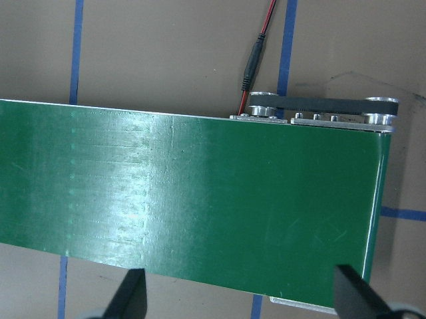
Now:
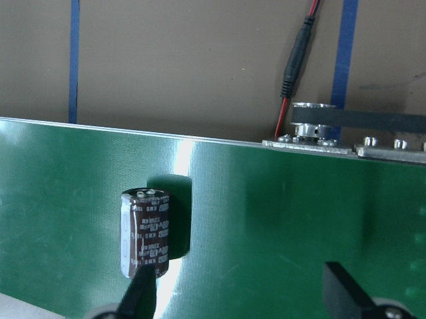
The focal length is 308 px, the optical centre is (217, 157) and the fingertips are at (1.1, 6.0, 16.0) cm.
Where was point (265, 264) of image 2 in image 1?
[228, 212]
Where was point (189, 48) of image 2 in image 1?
[173, 53]
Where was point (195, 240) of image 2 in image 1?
[171, 194]
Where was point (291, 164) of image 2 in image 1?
[249, 131]
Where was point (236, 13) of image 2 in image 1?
[209, 29]
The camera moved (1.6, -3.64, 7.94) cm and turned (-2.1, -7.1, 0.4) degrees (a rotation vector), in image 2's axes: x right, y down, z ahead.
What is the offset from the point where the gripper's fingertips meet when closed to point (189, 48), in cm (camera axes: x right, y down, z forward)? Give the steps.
Match in image 1: (173, 53)
Lens distortion: small
Without the rotation = (173, 53) rotated by (2.1, 7.1, -0.4) degrees = (210, 42)
Shift in x = 210 - 189 = 21 px
Pixels from centre = 210 - 217 = -7 px
Depth = (focal length * move right - pixels from centre * move ahead) / shift = (308 * 1.6 - (-7) * 7.94) / 21 = (492.8 - (-55.58)) / 21 = 548.38 / 21 = 26.1 cm
Right of the camera = (x - centre x) * depth / focal length = (189 - 217) * 26.1 / 308 = -2.4 cm
Down from the camera = (y - centre y) * depth / focal length = (48 - 157) * 26.1 / 308 = -9.2 cm
From the fingertips = (right, down, depth) - fingertips = (-2.4, -9.2, 26.1) - (1.1, 6.0, 16.0) = (-3.5, -15.2, 10.1) cm
Is that point where the fingertips would close? no
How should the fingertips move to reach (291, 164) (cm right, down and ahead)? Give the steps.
Match in image 1: (249, 131)
Lens distortion: small
Without the rotation = (249, 131) rotated by (2.1, 7.1, -0.4) degrees = (288, 119)
Shift in y = 119 - 164 = -45 px
Pixels from centre = 119 - 157 = -38 px
Depth = (focal length * move down - pixels from centre * move ahead) / shift = (308 * (-3.64) - (-38) * 7.94) / (-45) = (-1121.12 - (-301.72)) / (-45) = -819.4 / (-45) = 18.2 cm
Right of the camera = (x - centre x) * depth / focal length = (291 - 217) * 18.2 / 308 = 4.4 cm
Down from the camera = (y - centre y) * depth / focal length = (164 - 157) * 18.2 / 308 = 0.4 cm
From the fingertips = (right, down, depth) - fingertips = (4.4, 0.4, 18.2) - (1.1, 6.0, 16.0) = (3.3, -5.6, 2.2) cm
Is that point where the fingertips would close? no
